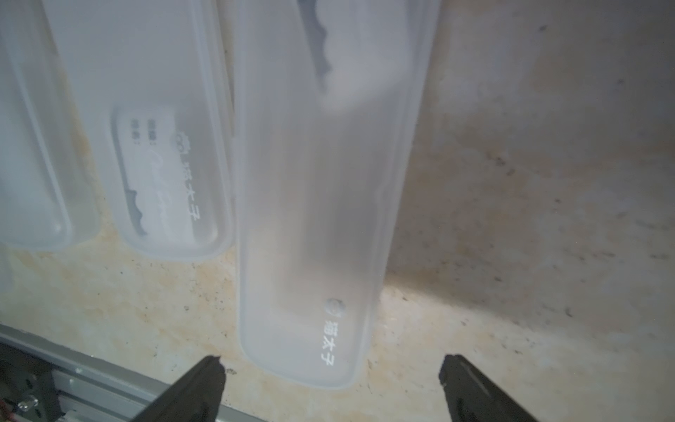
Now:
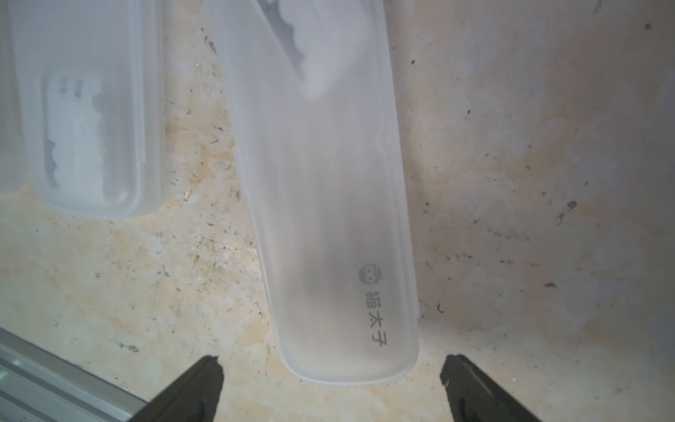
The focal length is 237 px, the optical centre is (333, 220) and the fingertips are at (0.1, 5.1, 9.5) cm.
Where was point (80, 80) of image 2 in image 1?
[152, 119]
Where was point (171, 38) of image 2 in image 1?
[231, 51]
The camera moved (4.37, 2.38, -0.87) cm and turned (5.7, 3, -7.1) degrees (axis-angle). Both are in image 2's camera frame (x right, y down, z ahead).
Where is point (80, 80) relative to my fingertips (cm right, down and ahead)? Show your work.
Same point in image 1: (152, 119)
Lens distortion: small
With the camera's turn undone = (152, 119) rotated by (-5.7, -3, 7.1) degrees = (152, 120)
Disparity in x = 152 − 80 = 72 px
Pixels from centre = 152 − 333 = -181 px
Depth = (focal length × move right − pixels from centre × move ahead) ÷ disparity = (237 × 4.37 − (-181) × (-0.87)) ÷ 72 = (1035.69 − 157.47) ÷ 72 = 878.22 ÷ 72 = 12.2 cm
Right of the camera ≈ -13.1 cm
Down from the camera ≈ -6.8 cm
Offset = (right, down, depth) − fingertips = (-13.1, -6.8, 12.2) − (0.1, 5.1, 9.5) = (-13.2, -11.9, 2.7) cm
Would the fingertips close on that exact spot? no
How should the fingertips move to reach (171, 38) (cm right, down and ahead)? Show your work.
Same point in image 1: (231, 51)
Lens distortion: small
With the camera's turn undone = (231, 51) rotated by (-5.7, -3, 7.1) degrees = (243, 70)
Disparity in x = 243 − 171 = 72 px
Pixels from centre = 243 − 333 = -90 px
Depth = (focal length × move right − pixels from centre × move ahead) ÷ disparity = (237 × 4.37 − (-90) × (-0.87)) ÷ 72 = (1035.69 − 78.3) ÷ 72 = 957.39 ÷ 72 = 13.3 cm
Right of the camera ≈ -9.1 cm
Down from the camera ≈ -9.5 cm
Offset = (right, down, depth) − fingertips = (-9.1, -9.5, 13.3) − (0.1, 5.1, 9.5) = (-9.2, -14.6, 3.8) cm
Would the fingertips close on that exact spot? no
